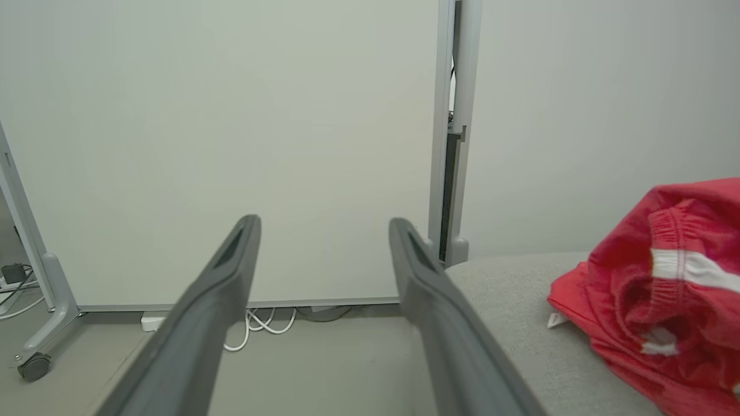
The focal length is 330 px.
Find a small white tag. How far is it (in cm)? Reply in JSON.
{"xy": [557, 319], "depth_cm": 32.5}
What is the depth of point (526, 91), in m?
0.63
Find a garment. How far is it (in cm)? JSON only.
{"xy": [658, 297], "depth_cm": 21.2}
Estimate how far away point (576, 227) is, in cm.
73.3
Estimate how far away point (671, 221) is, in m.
0.22
